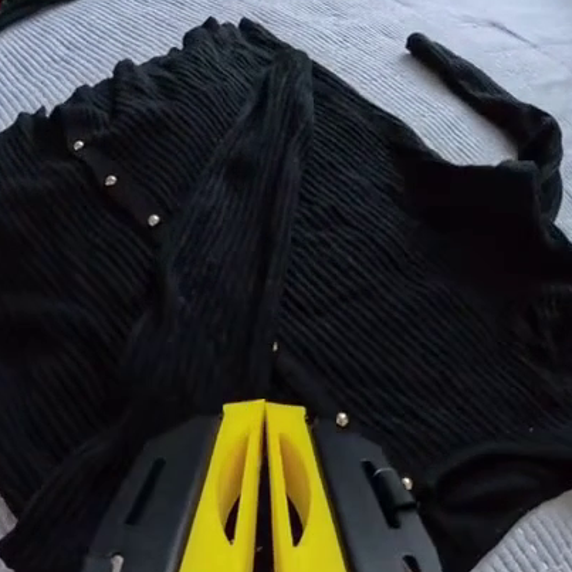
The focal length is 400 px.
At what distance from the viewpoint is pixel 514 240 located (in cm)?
24.4

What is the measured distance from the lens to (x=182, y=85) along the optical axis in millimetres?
292

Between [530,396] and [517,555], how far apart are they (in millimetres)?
95

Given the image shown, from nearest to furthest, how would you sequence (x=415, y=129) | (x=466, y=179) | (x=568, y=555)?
(x=568, y=555) → (x=466, y=179) → (x=415, y=129)

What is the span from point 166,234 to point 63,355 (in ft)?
0.287

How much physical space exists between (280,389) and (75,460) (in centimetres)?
10.7

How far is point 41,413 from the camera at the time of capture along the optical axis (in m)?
0.172

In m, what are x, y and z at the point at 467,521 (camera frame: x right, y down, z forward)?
(0.099, 0.117, 0.171)

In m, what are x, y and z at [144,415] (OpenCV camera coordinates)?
(-0.069, 0.059, 0.176)

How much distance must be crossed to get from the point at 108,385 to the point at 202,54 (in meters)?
0.285

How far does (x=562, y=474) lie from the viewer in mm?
186

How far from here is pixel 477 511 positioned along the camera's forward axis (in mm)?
176

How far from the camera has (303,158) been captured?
10.66 inches

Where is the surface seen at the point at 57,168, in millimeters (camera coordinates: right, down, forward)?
(-152, -89, 248)

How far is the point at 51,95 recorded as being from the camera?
313 mm

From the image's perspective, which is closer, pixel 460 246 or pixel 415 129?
pixel 460 246

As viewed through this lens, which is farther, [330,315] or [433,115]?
[433,115]

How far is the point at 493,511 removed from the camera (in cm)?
17.7

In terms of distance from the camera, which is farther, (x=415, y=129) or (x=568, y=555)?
(x=415, y=129)

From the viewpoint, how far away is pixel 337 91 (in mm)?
321

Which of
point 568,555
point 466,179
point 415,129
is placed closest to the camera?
point 568,555

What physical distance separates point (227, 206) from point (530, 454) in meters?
0.225

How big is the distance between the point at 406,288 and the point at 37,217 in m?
0.231
